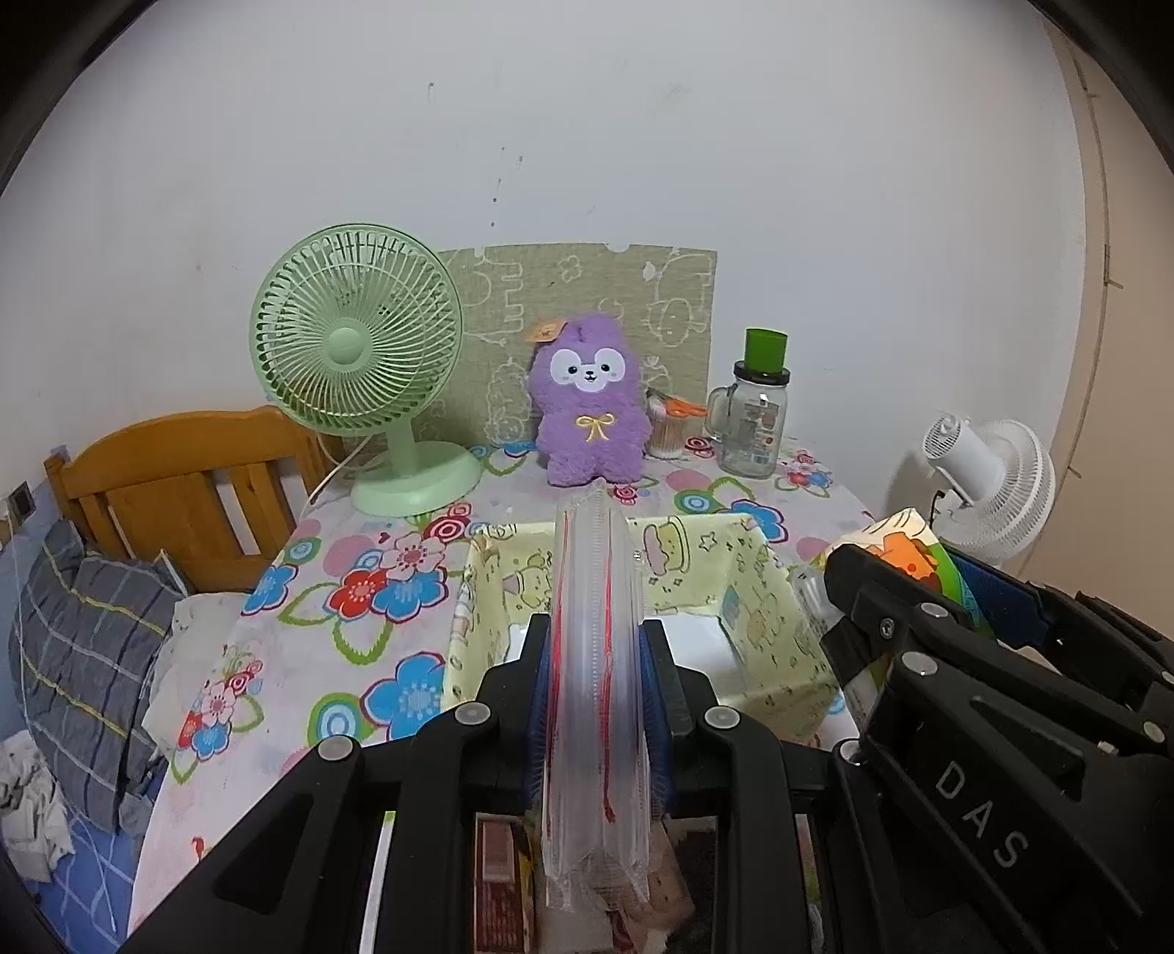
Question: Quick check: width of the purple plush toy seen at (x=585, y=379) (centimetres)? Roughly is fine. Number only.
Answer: 12

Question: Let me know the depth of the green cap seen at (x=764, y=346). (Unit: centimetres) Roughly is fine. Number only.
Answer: 48

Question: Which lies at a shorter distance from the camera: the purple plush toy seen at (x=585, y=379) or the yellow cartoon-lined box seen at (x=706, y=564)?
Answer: yellow cartoon-lined box

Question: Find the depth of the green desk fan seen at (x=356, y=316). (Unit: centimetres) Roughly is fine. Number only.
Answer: 33

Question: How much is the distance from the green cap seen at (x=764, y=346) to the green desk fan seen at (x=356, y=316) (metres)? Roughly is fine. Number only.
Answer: 0.44

